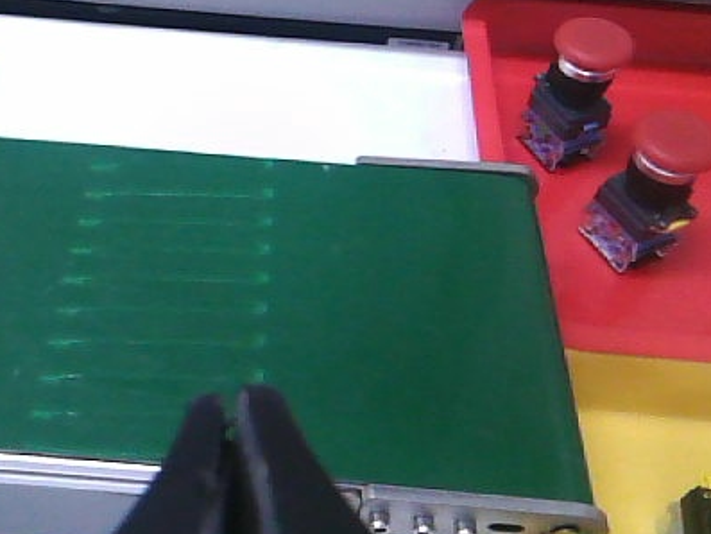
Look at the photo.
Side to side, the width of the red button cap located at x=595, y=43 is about 4 cm.
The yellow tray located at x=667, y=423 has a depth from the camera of 38 cm.
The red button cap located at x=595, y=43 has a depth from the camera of 43 cm.
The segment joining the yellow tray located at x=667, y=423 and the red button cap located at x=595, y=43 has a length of 18 cm.
